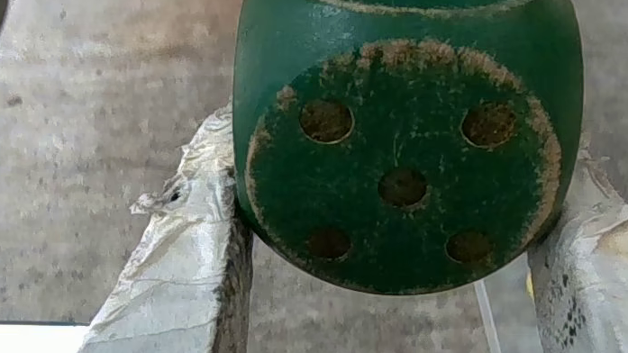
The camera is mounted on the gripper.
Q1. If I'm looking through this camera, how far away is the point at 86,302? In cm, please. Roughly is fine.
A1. ~76 cm

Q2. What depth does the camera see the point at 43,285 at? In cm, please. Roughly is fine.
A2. ~78 cm

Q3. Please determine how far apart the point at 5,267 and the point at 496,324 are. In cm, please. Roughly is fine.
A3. ~65 cm

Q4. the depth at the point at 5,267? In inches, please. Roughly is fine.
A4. ~31 in

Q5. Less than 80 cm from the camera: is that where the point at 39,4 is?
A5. no

